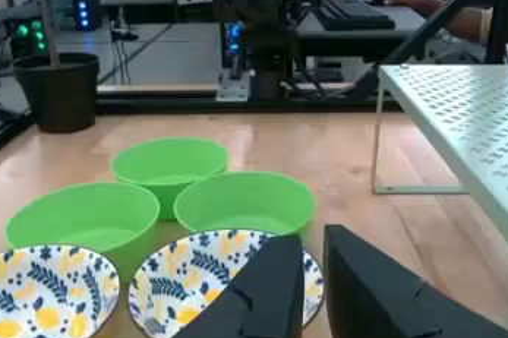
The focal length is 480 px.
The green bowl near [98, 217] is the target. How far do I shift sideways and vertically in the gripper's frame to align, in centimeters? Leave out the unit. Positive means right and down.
(-16.0, +14.0)
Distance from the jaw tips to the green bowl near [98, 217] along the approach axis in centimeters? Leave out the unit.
28.7
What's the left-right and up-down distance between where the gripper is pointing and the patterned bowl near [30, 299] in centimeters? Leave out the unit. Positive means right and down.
(-16.9, +14.4)
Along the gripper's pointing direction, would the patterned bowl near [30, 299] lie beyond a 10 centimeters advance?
yes
